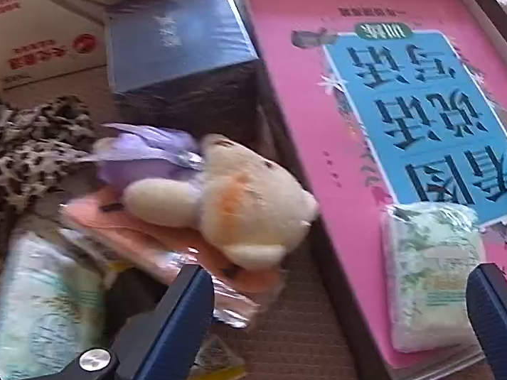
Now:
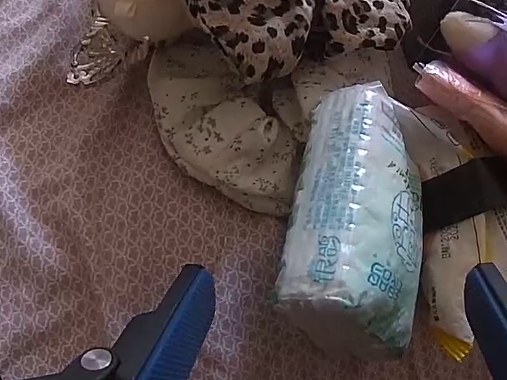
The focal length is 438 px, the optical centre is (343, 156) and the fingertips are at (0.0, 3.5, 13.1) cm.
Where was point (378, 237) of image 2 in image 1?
[18, 353]
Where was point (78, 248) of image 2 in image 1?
out of view
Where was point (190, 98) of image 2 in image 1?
out of view
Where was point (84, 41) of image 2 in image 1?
out of view
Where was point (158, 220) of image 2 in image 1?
out of view
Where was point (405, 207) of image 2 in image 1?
[49, 326]
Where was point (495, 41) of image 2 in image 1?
[106, 169]
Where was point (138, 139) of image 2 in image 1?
out of view
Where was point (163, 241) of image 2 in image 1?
out of view
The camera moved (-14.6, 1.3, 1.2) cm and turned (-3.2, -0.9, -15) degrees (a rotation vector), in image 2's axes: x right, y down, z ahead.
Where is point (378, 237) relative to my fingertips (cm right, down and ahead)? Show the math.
In image 1: (18, 353)
Lens distortion: too large to triangulate
Estimated depth ~ 11.3 cm
Right of the camera = (x - centre x) * depth / focal length = (378 - 343) * 11.3 / 438 = 0.9 cm
Down from the camera = (y - centre y) * depth / focal length = (237 - 156) * 11.3 / 438 = 2.1 cm
From the fingertips = (right, down, depth) - fingertips = (0.9, 2.1, 11.3) - (0.0, 3.5, 13.1) = (0.9, -1.4, -1.8) cm
Would closing now pinch that exact spot? maybe
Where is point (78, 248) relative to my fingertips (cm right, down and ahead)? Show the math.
In image 1: out of view, so can't triangulate
Estimated depth ~ 11.7 cm
Right of the camera ~ -8.3 cm
Down from the camera ~ 2.9 cm
From the fingertips = (right, down, depth) - fingertips = (-8.3, 2.9, 11.7) - (0.0, 3.5, 13.1) = (-8.3, -0.6, -1.4) cm
Would closing now pinch that exact spot? no
